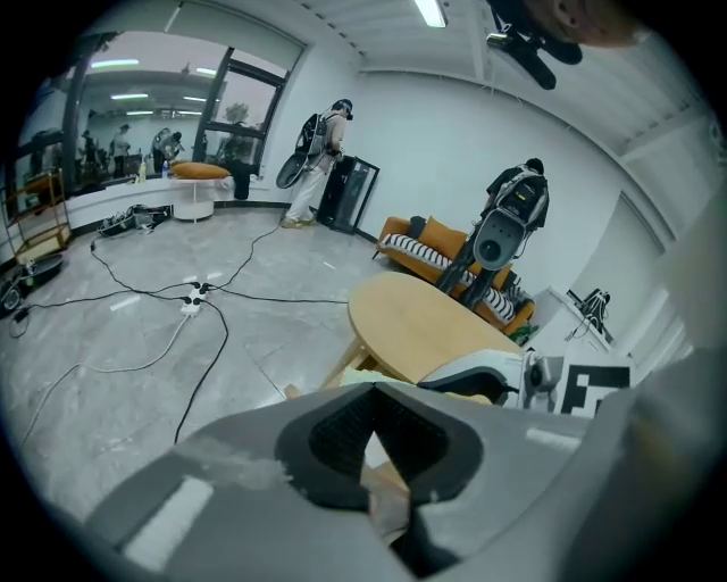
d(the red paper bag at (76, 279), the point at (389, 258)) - not in the image
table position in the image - (420, 324)
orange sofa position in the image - (427, 240)
